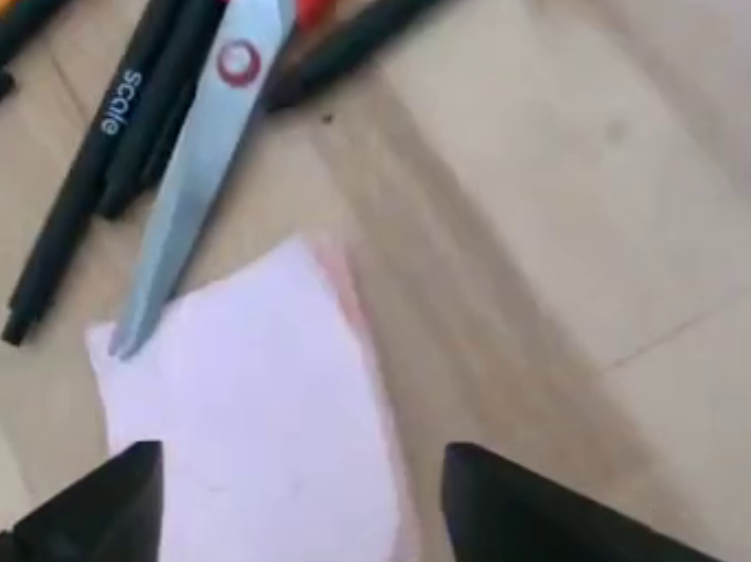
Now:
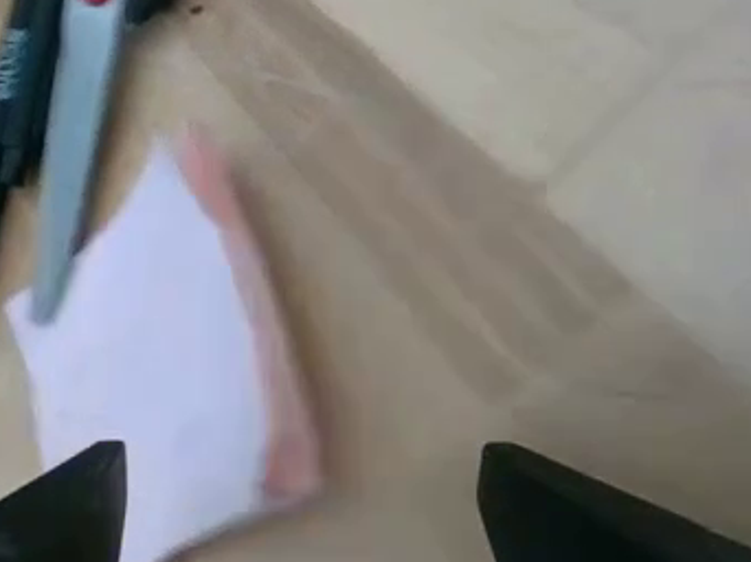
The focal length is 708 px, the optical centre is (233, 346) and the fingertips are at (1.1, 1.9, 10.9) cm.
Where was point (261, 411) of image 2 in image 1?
[387, 488]
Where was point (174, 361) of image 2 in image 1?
[279, 429]
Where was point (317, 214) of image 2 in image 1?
[418, 330]
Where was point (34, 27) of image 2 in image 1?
[154, 74]
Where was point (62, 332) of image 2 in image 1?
[146, 372]
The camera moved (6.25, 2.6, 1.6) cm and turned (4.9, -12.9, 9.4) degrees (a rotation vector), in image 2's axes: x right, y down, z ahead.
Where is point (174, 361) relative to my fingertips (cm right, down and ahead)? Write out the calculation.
Match in image 1: (279, 429)
Lens distortion: small
Corrected for the turn = (279, 429) rotated by (-4.9, 12.9, -9.4) degrees = (465, 473)
Disparity in x = 465 - 174 = 291 px
Pixels from centre = 465 - 233 = 232 px
Depth = (focal length · move right - pixels from centre · move ahead) / disparity = (708 · 6.25 - 232 · 1.6) / 291 = (4425 - 371.2) / 291 = 4053.8 / 291 = 13.9 cm
Right of the camera = (x - centre x) · depth / focal length = (174 - 233) · 13.9 / 708 = -1.2 cm
Down from the camera = (y - centre y) · depth / focal length = (361 - 346) · 13.9 / 708 = 0.3 cm
Offset = (right, down, depth) - fingertips = (-1.2, 0.3, 13.9) - (1.1, 1.9, 10.9) = (-2.3, -1.6, 3.0) cm
If I closed now, would that point be between the fingertips? no
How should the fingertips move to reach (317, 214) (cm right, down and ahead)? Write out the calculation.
Match in image 1: (418, 330)
Lens distortion: small
Corrected for the turn = (418, 330) rotated by (-4.9, 12.9, -9.4) degrees = (601, 345)
Disparity in x = 601 - 317 = 284 px
Pixels from centre = 601 - 233 = 368 px
Depth = (focal length · move right - pixels from centre · move ahead) / disparity = (708 · 6.25 - 368 · 1.6) / 284 = (4425 - 588.8) / 284 = 3836.2 / 284 = 13.5 cm
Right of the camera = (x - centre x) · depth / focal length = (317 - 233) · 13.5 / 708 = 1.6 cm
Down from the camera = (y - centre y) · depth / focal length = (214 - 346) · 13.5 / 708 = -2.5 cm
Offset = (right, down, depth) - fingertips = (1.6, -2.5, 13.5) - (1.1, 1.9, 10.9) = (0.5, -4.4, 2.6) cm
If I closed now, would that point be between the fingertips? no
